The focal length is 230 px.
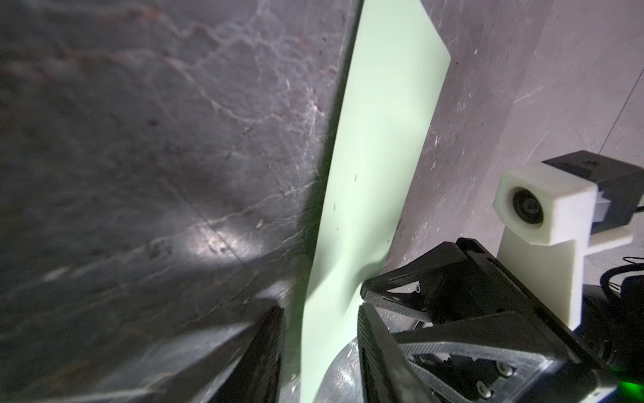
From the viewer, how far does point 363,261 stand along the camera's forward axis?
146 mm

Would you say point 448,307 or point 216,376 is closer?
point 216,376

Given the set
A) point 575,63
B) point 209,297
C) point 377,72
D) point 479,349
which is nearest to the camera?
point 209,297

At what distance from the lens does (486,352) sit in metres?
0.116

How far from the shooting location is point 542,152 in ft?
1.806

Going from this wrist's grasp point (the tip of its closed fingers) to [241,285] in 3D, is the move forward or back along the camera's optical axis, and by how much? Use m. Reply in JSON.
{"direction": "back", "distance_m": 0.019}

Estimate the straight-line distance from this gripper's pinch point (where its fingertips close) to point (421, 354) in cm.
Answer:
8.5

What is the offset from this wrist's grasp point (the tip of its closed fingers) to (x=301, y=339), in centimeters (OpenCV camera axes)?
(-0.9, 2.1, 2.4)

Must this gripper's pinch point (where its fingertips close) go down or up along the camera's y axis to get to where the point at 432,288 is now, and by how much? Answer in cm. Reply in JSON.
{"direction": "down", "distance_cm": 1.9}

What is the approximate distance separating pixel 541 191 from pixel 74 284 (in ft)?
0.549

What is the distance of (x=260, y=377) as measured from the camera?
0.071 metres

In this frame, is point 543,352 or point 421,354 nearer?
point 543,352

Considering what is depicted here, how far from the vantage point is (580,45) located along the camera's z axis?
0.486 metres

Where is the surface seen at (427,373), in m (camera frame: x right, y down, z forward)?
(0.062, 0.099, 0.131)

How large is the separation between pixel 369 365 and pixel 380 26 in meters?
0.115

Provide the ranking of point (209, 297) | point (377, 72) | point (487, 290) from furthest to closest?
point (487, 290)
point (377, 72)
point (209, 297)

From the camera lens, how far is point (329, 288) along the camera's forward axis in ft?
0.400

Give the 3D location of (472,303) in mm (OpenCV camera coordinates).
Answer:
(108, 75, 161)

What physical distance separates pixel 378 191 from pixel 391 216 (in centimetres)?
3.7

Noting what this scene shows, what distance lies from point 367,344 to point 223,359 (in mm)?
52

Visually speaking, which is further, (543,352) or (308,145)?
(543,352)

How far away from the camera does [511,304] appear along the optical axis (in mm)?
132

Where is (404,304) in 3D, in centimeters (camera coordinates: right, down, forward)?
(6.4, 8.1, 17.2)

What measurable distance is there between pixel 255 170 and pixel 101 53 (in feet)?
0.119

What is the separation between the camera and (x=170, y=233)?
5.3 centimetres

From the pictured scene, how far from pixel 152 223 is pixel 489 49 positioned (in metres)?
0.285

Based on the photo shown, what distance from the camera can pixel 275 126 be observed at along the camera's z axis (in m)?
0.065
